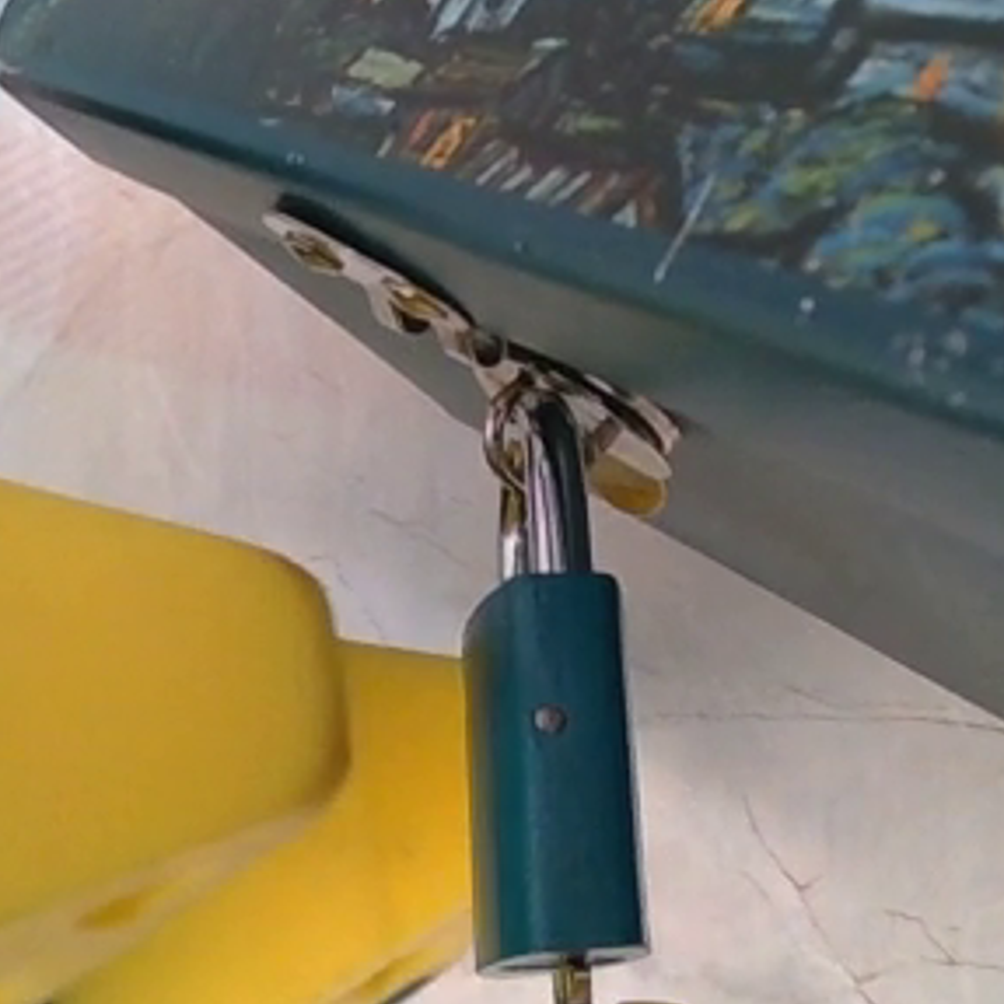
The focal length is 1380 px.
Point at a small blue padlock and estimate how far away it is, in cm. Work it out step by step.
Pixel: (550, 704)
Edges: (526, 383), (563, 973)
Span in the image = √((563 − 526)² + (973 − 383)²) = 591 px
True span ≈ 4.1 cm
Depth = focal length × true span ÷ span in the image = 1380 × 4.1 ÷ 591 = 9.6 cm
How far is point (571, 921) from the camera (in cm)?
8.4
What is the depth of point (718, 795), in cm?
19.8
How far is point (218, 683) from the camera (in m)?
0.075
